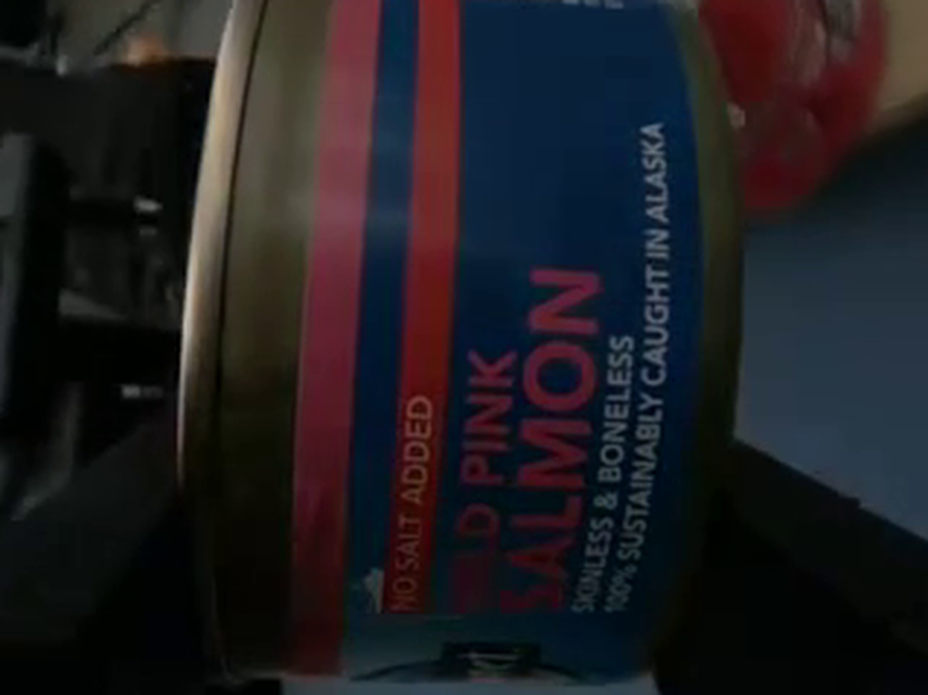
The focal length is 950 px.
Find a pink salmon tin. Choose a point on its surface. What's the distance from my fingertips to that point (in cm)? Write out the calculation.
Where the fingertips would meet: pixel (425, 417), depth: about 10.9 cm
Pink salmon tin: pixel (458, 324), depth: about 7.3 cm
Ahead = object depth - fingertip depth = 7.3 - 10.9 = -3.6 cm
Right of the fingertips: about -0.1 cm
Down from the fingertips: about -1.3 cm
Straight-line distance = sqrt(ahead^2 + right^2 + down^2) = sqrt((-3.6)^2 + (-0.1)^2 + (-1.3)^2) = 3.8 cm
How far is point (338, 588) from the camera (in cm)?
7.9
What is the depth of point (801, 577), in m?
0.066
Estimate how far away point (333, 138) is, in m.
0.076
